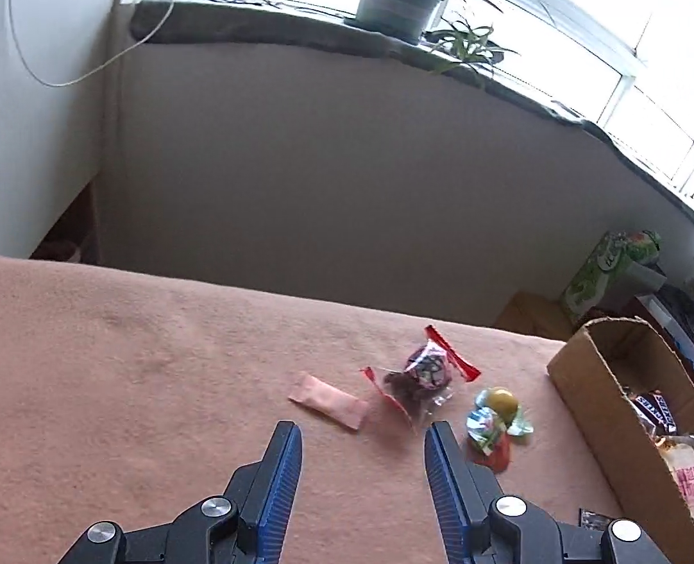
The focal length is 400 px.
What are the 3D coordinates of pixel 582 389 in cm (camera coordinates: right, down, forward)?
(20.6, 8.8, 29.0)

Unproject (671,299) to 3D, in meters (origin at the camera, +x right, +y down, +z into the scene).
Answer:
(0.928, 0.018, 0.849)

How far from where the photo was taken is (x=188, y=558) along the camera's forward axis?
0.058 meters

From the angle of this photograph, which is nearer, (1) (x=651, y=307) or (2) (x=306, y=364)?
(2) (x=306, y=364)

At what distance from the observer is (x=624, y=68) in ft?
3.943

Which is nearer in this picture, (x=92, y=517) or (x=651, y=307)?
(x=92, y=517)

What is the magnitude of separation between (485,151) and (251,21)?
47.2 cm

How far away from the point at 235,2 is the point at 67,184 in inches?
15.91

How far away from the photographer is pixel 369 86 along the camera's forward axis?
0.598 meters

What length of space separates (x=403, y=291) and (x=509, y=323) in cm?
30.2

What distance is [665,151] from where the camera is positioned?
4.817ft

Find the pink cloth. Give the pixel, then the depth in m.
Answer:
(115, 418), 0.195 m

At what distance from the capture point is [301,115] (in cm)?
62.2

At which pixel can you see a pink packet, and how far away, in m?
(326,401), 0.246 m

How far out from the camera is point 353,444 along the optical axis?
0.759 ft

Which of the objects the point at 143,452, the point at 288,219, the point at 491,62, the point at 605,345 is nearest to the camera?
the point at 143,452

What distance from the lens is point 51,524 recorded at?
133 millimetres

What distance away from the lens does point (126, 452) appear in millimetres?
182

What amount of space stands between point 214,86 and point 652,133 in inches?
76.50

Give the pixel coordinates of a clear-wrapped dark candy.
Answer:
[423, 379]
